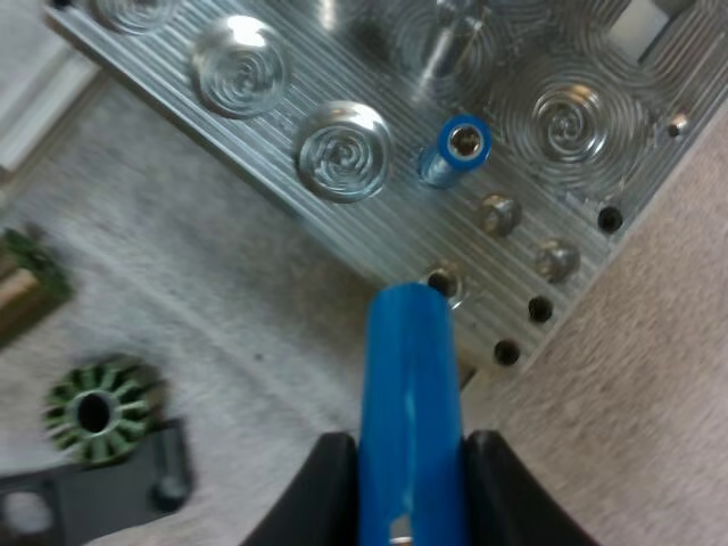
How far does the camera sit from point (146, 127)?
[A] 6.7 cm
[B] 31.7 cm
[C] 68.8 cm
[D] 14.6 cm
[B] 31.7 cm
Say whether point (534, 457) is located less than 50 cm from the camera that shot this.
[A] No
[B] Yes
[B] Yes
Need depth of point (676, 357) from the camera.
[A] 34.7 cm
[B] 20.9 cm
[A] 34.7 cm
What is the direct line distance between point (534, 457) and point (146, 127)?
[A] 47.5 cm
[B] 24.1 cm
[B] 24.1 cm
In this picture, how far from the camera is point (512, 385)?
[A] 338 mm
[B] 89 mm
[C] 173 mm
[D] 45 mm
[A] 338 mm
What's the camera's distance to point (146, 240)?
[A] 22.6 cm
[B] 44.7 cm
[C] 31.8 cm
[C] 31.8 cm
